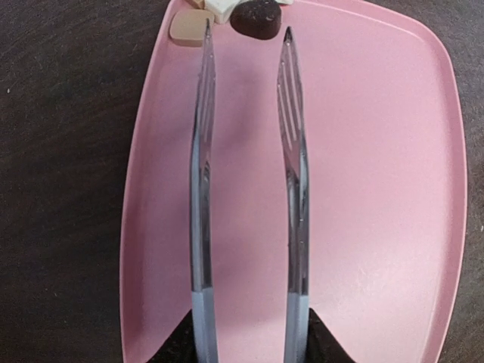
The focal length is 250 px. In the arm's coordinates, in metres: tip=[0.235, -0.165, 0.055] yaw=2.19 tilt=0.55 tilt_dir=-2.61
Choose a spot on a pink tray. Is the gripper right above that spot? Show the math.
Pink tray: at (387, 150)
Going straight down, the gripper lands at: (247, 291)
Offset right in the picture: about 0.090 m
Offset up in the picture: about 0.083 m
Picture right, in the arm's axes = (cos(yaw), sin(yaw)) = (cos(2.19), sin(2.19)) = (-0.580, 0.814)
Picture up, in the arm's axes = (-sin(yaw), cos(yaw)) = (-0.814, -0.580)
Move = offset right * picture right + offset up * picture up = 0.090 * (-0.580, 0.814) + 0.083 * (-0.814, -0.580) = (-0.120, 0.025) m
Goal = tip + move = (0.235, -0.165) + (-0.120, 0.025) = (0.115, -0.140) m
Length of the move = sqrt((-0.120)^2 + 0.025^2) = 0.123 m
Lined up (within 0.02 m)? 0.123 >= 0.02, so no
